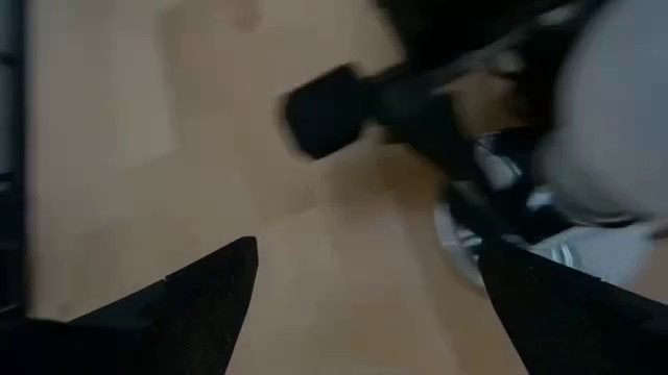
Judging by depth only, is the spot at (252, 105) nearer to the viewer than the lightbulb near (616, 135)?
no
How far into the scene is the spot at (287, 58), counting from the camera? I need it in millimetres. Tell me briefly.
It's roughly 257 mm from the lens.
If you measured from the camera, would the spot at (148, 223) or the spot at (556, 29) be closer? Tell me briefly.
The spot at (556, 29) is closer.
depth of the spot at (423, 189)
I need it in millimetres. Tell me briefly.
About 208 mm from the camera.
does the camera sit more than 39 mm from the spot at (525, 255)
yes
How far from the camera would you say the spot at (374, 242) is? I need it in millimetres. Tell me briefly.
It's roughly 203 mm from the lens.
